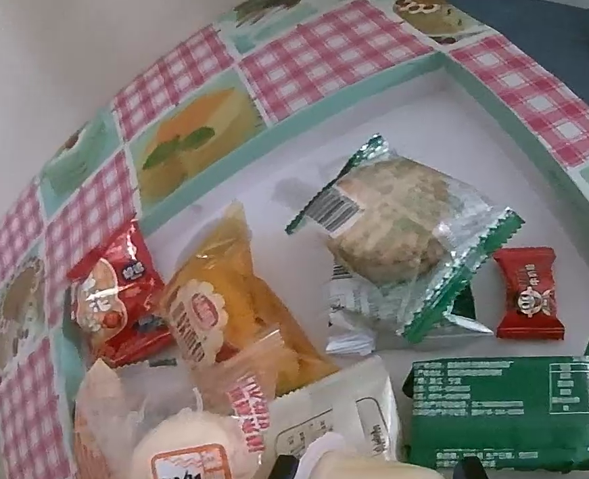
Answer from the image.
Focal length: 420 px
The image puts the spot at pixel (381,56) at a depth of 28.0 cm.
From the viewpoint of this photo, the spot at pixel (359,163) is 18.2 cm away.
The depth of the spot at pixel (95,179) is 36.7 cm.
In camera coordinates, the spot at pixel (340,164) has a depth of 24.0 cm.
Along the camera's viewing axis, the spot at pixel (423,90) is 23.4 cm out.
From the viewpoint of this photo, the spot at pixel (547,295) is 14.4 cm away.
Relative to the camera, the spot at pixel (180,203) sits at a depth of 25.7 cm.
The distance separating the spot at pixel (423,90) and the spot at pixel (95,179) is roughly 29.5 cm.
